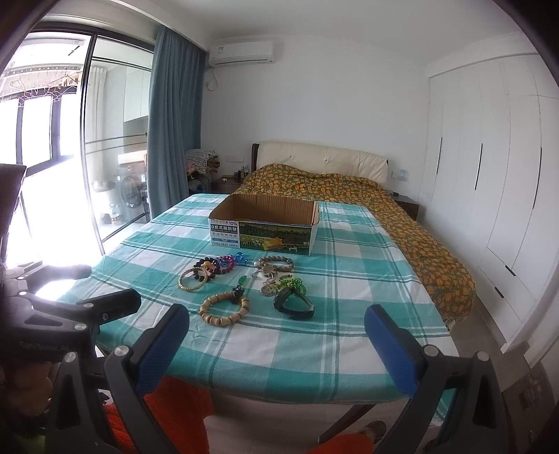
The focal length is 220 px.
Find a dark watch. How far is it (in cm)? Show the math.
Pixel: (282, 297)
Edges: (277, 293), (312, 315)
Span in the image = sqrt((312 - 277)^2 + (315 - 293)^2) = 41 px
Actual span: about 7.3 cm
Distance from the camera = focal length * actual span / span in the image = 220 * 7.3 / 41 = 39.2 cm
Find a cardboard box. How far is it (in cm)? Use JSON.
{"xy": [255, 224], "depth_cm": 53.6}
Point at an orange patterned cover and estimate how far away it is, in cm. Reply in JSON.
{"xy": [449, 284], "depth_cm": 88.2}
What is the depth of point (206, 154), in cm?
251.1
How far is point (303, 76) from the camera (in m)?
2.107
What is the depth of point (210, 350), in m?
0.289
